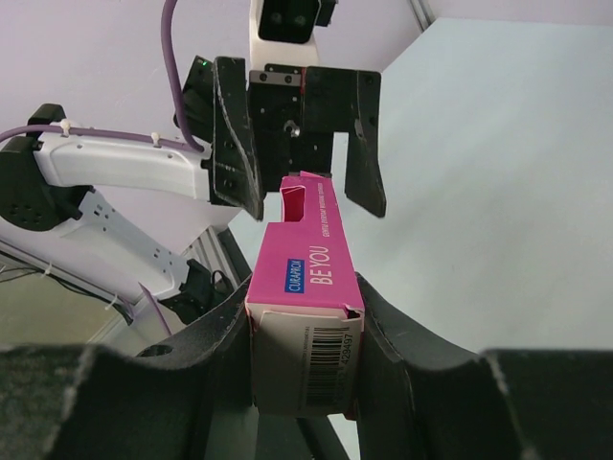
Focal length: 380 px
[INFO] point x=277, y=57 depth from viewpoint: 30 centimeters.
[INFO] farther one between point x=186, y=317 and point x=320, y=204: Point x=186, y=317.
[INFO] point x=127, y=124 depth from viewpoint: 76 centimeters.
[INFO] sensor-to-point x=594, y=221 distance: 43 centimeters.
